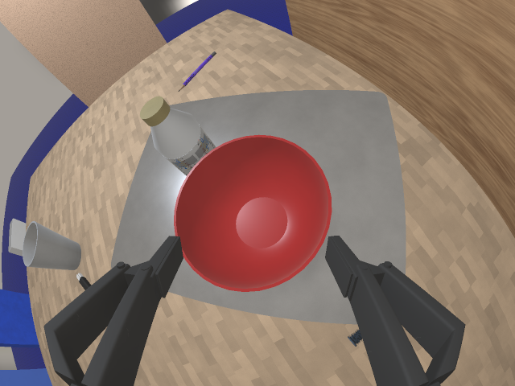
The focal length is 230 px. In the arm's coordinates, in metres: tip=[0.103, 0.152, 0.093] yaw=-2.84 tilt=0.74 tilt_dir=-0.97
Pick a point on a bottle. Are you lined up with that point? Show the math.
Bottle: pixel (176, 134)
Where the gripper would land, going straight down: (280, 262)
Offset right in the picture ≈ -0.087 m
Offset up in the picture ≈ 0.119 m
Picture right, in the arm's axes = (cos(yaw), sin(yaw)) = (cos(-2.84), sin(-2.84)) = (-0.955, -0.297)
Picture up, in the arm's axes = (-sin(yaw), cos(yaw)) = (0.297, -0.955)
Move = offset right × picture right + offset up × picture up = -0.087 × (-0.955, -0.297) + 0.119 × (0.297, -0.955) = (0.118, -0.088) m
Target = tip + move = (0.103, 0.152) + (0.118, -0.088) = (0.221, 0.064) m
Length of the move = √(0.118² + (-0.088)²) = 0.147 m
Lined up (within 0.02 m)? 0.147 ≥ 0.02, so no
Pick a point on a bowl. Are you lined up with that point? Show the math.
Bowl: pixel (253, 213)
Where the gripper would land, going straight down: (280, 262)
Offset right in the picture ≈ -0.034 m
Offset up in the picture ≈ 0.064 m
Picture right, in the arm's axes = (cos(yaw), sin(yaw)) = (cos(-2.84), sin(-2.84)) = (-0.955, -0.297)
Picture up, in the arm's axes = (-sin(yaw), cos(yaw)) = (0.297, -0.955)
Move = offset right × picture right + offset up × picture up = -0.034 × (-0.955, -0.297) + 0.064 × (0.297, -0.955) = (0.051, -0.051) m
Target = tip + move = (0.103, 0.152) + (0.051, -0.051) = (0.154, 0.101) m
Length of the move = √(0.051² + (-0.051)²) = 0.072 m
Lined up (within 0.02 m)? 0.072 ≥ 0.02, so no
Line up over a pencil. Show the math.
Pencil: pixel (197, 70)
Where the gripper would land, going straight down: (280, 262)
Offset right in the picture ≈ -0.159 m
Offset up in the picture ≈ 0.394 m
Picture right, in the arm's axes = (cos(yaw), sin(yaw)) = (cos(-2.84), sin(-2.84)) = (-0.955, -0.297)
Picture up, in the arm's axes = (-sin(yaw), cos(yaw)) = (0.297, -0.955)
Move = offset right × picture right + offset up × picture up = -0.159 × (-0.955, -0.297) + 0.394 × (0.297, -0.955) = (0.269, -0.329) m
Target = tip + move = (0.103, 0.152) + (0.269, -0.329) = (0.372, -0.177) m
Length of the move = √(0.269² + (-0.329)²) = 0.425 m
Lined up before moving (within 0.02 m)? 0.425 ≥ 0.02, so no
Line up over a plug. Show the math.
Plug: pixel (83, 281)
Where the gripper would land, going straight down: (280, 262)
Offset right in the picture ≈ -0.350 m
Offset up in the picture ≈ -0.049 m
Picture right, in the arm's axes = (cos(yaw), sin(yaw)) = (cos(-2.84), sin(-2.84)) = (-0.955, -0.297)
Picture up, in the arm's axes = (-sin(yaw), cos(yaw)) = (0.297, -0.955)
Move = offset right × picture right + offset up × picture up = -0.350 × (-0.955, -0.297) + (-0.049) × (0.297, -0.955) = (0.320, 0.151) m
Target = tip + move = (0.103, 0.152) + (0.320, 0.151) = (0.423, 0.303) m
Length of the move = √(0.320² + 0.151²) = 0.354 m
Lined up before moving (within 0.02 m)? 0.354 ≥ 0.02, so no
